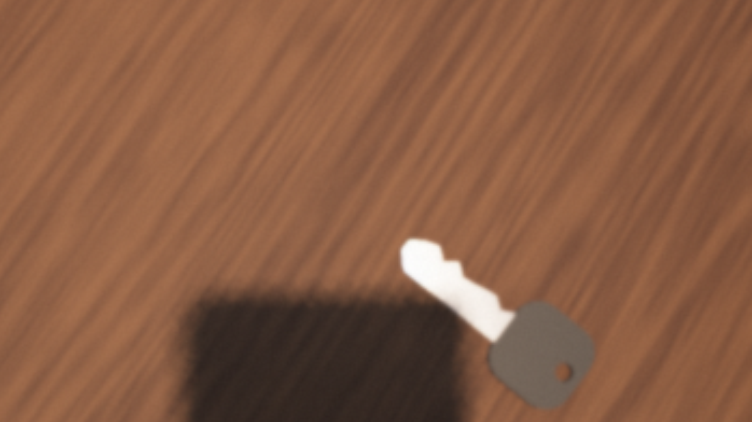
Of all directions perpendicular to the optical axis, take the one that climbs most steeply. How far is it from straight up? 81 degrees.
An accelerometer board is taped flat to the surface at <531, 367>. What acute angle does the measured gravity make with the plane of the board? 90 degrees.
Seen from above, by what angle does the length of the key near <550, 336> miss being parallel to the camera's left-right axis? 39 degrees.
